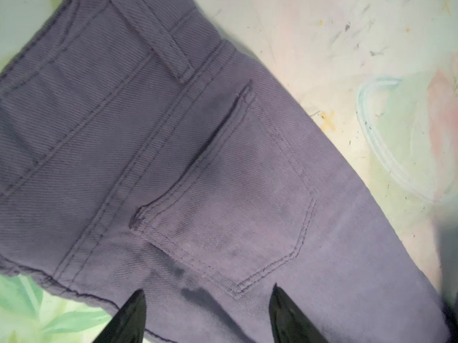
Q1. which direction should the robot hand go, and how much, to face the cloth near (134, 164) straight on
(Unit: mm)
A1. Left by 51 mm, up by 31 mm.

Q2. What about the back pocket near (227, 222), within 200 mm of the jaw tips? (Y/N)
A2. Y.

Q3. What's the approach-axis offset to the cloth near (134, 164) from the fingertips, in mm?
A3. Approximately 61 mm.

